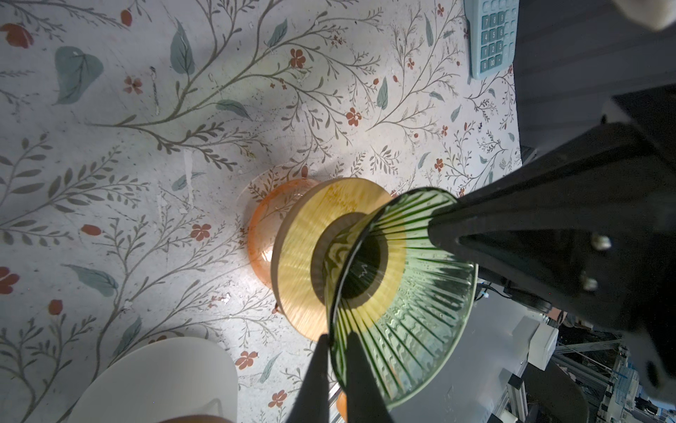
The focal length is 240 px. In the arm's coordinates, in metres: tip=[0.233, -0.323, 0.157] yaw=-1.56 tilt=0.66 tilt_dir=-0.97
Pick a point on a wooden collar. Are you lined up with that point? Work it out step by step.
Wooden collar: at (300, 264)
Going straight down, the gripper lands at: (290, 301)
Gap right in the image: about 0.005 m
Gap up in the image: about 0.019 m
Image right, in the arm's axes = (cos(yaw), sin(yaw)) = (cos(-1.56), sin(-1.56)) = (0.011, -1.000)
Image up, in the arm's axes = (-sin(yaw), cos(yaw)) = (1.000, 0.011)
Move = gap right * image right + gap up * image up = 0.005 * (0.011, -1.000) + 0.019 * (1.000, 0.011) = (0.019, -0.005) m
Target = tip + move = (0.233, -0.323) + (0.019, -0.005) = (0.252, -0.328) m
Distance to move = sqrt(0.019^2 + (-0.005)^2) = 0.01965 m
Lined up (within 0.02 m)? 0.01965 < 0.02, so yes
